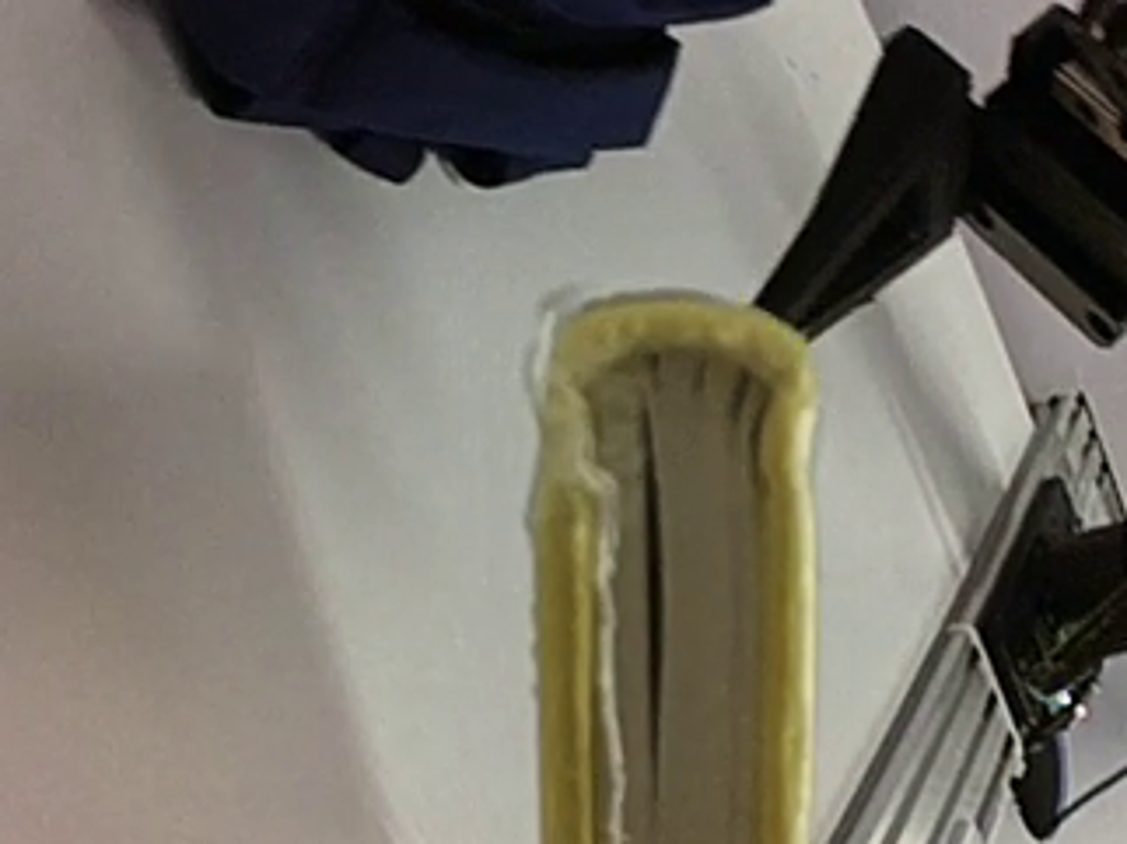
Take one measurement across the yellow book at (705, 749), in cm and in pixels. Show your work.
True size: about 1.5 cm
Opposite edges: (540, 749), (810, 749)
Size in pixels = 810 - 540 = 270 px
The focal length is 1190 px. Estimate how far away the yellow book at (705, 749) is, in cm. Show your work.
Depth = focal length * true size / size in pixels = 1190 * 1.5 / 270 = 6.6 cm
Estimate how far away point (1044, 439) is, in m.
0.806
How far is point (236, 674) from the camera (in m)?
0.276
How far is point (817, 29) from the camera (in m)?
0.701
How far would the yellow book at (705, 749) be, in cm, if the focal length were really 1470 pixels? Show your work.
Depth = focal length * true size / size in pixels = 1470 * 1.5 / 270 = 8.2 cm
